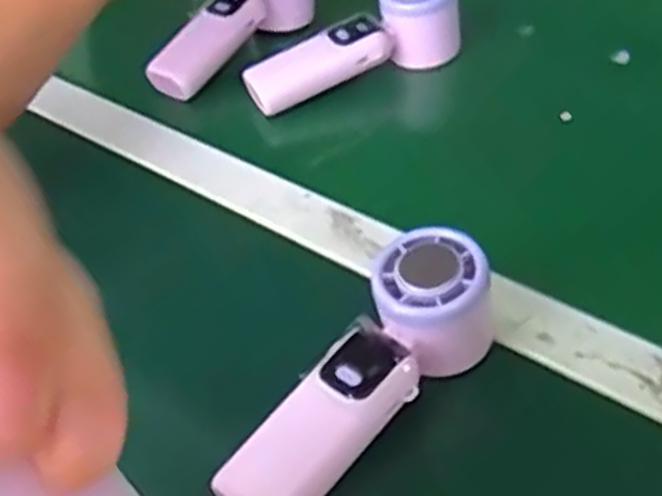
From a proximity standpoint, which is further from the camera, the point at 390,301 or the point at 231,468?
the point at 390,301

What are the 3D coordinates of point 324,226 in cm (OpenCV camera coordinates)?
(-0.3, -1.3, 54.0)

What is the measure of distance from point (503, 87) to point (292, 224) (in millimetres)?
214

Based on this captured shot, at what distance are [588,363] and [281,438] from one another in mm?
160

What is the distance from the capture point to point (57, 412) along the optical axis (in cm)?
11.2

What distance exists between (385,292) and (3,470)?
323mm

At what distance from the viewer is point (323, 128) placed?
0.66 meters

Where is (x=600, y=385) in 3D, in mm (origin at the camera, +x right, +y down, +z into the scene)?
(129, 66, 412)

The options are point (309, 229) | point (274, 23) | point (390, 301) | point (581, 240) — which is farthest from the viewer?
point (274, 23)

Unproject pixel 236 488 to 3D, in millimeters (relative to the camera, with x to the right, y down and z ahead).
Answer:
(-41, 105, 378)

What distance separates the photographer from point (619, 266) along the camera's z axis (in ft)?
1.98

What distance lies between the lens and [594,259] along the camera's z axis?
0.61 metres

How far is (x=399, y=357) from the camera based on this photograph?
399 millimetres

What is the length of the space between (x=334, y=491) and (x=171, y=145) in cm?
32.3

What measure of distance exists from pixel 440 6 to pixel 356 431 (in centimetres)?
36.8

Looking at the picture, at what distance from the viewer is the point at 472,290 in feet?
1.33

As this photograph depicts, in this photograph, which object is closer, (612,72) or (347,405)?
(347,405)

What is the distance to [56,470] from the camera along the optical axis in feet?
0.37

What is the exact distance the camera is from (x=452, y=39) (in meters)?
0.66

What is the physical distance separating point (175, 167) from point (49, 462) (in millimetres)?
512

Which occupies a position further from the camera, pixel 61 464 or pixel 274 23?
pixel 274 23

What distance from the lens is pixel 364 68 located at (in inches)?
25.49

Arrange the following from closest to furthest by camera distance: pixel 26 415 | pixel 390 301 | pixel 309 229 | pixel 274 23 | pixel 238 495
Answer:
pixel 26 415 → pixel 238 495 → pixel 390 301 → pixel 309 229 → pixel 274 23
